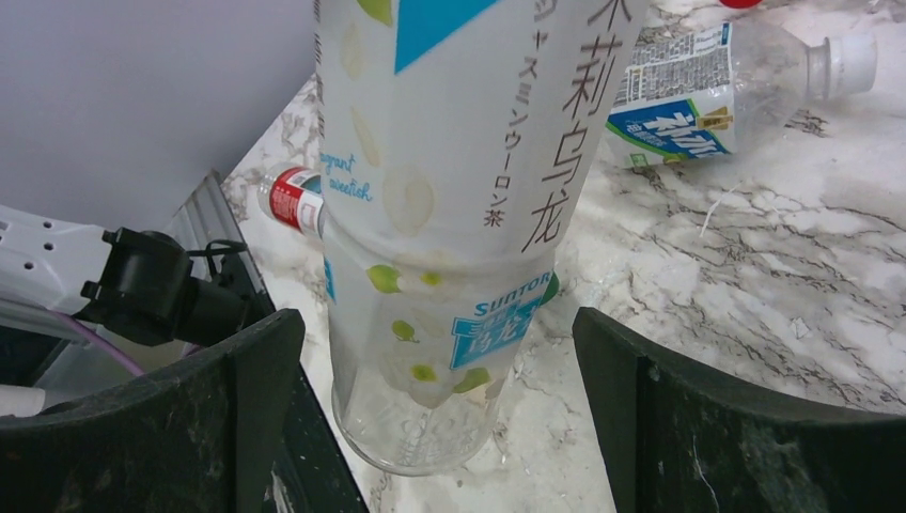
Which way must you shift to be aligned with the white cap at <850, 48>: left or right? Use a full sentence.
To grasp the white cap at <850, 48>, the jaws have to slide right.

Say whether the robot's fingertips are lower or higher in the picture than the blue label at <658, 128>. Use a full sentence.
In the picture, the robot's fingertips appear lower than the blue label at <658, 128>.

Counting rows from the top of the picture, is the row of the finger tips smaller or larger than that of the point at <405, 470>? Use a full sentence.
The row number is smaller for the finger tips.

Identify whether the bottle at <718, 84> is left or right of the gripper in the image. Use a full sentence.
With respect to the fingers, the bottle at <718, 84> is located on the right.

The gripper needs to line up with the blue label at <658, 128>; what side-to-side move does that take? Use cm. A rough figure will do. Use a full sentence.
The lateral move that lines the hand up with the blue label at <658, 128> is 13 cm to the right.

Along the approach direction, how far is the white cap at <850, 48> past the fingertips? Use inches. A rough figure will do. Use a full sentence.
In the gripper's forward direction, the gap from the tips to the white cap at <850, 48> measures 6 in.

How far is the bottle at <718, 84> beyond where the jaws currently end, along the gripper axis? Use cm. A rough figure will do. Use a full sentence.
The fingertips would draw even with the bottle at <718, 84> after a forward move of 14 cm.

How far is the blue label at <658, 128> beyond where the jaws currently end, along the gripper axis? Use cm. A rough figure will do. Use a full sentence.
The axial distance from the jaws to the blue label at <658, 128> is 15 cm.

